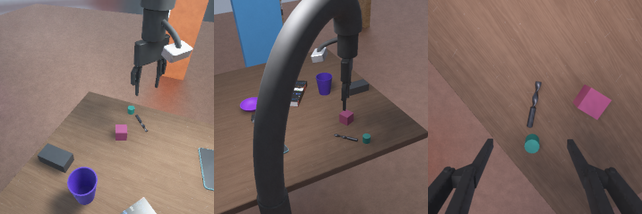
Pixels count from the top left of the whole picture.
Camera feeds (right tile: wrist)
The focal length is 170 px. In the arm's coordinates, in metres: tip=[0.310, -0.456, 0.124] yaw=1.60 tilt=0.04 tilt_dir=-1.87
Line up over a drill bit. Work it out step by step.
Drill bit: pixel (534, 103)
Going straight down, the gripper lands at: (533, 106)
Error right in the image ≈ 0.001 m
Error up in the image ≈ 0.004 m
Image right, in the arm's axes = (cos(yaw), sin(yaw)) = (cos(1.60), sin(1.60)) = (-0.029, 1.000)
Image up, in the arm's axes = (-sin(yaw), cos(yaw)) = (-1.000, -0.029)
Move = error right × image right + error up × image up = 0.001 × (-0.029, 1.000) + 0.004 × (-1.000, -0.029) = (-0.004, 0.001) m
Goal = tip + move = (0.310, -0.456) + (-0.004, 0.001) = (0.306, -0.455) m
Distance to move = √((-0.004)² + 0.001²) = 0.004 m
Lined up before the move (within 0.02 m)? 0.004 < 0.02, so yes
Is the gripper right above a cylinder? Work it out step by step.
Cylinder: pixel (532, 143)
Going straight down, the gripper lands at: (533, 106)
Error right in the image ≈ -0.002 m
Error up in the image ≈ -0.068 m
Image right, in the arm's axes = (cos(yaw), sin(yaw)) = (cos(1.60), sin(1.60)) = (-0.029, 1.000)
Image up, in the arm's axes = (-sin(yaw), cos(yaw)) = (-1.000, -0.029)
Move = error right × image right + error up × image up = -0.002 × (-0.029, 1.000) + (-0.068) × (-1.000, -0.029) = (0.068, 0.000) m
Goal = tip + move = (0.310, -0.456) + (0.068, 0.000) = (0.378, -0.456) m
Distance to move = √(0.068² + 0.000²) = 0.068 m
Lined up (within 0.02 m)? 0.068 ≥ 0.02, so no
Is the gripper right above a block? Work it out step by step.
Block: pixel (591, 102)
Going straight down, the gripper lands at: (533, 106)
Error right in the image ≈ 0.095 m
Error up in the image ≈ 0.016 m
Image right, in the arm's axes = (cos(yaw), sin(yaw)) = (cos(1.60), sin(1.60)) = (-0.029, 1.000)
Image up, in the arm's axes = (-sin(yaw), cos(yaw)) = (-1.000, -0.029)
Move = error right × image right + error up × image up = 0.095 × (-0.029, 1.000) + 0.016 × (-1.000, -0.029) = (-0.019, 0.095) m
Goal = tip + move = (0.310, -0.456) + (-0.019, 0.095) = (0.291, -0.361) m
Distance to move = √((-0.019)² + 0.095²) = 0.097 m
Lined up (within 0.02 m)? 0.097 ≥ 0.02, so no
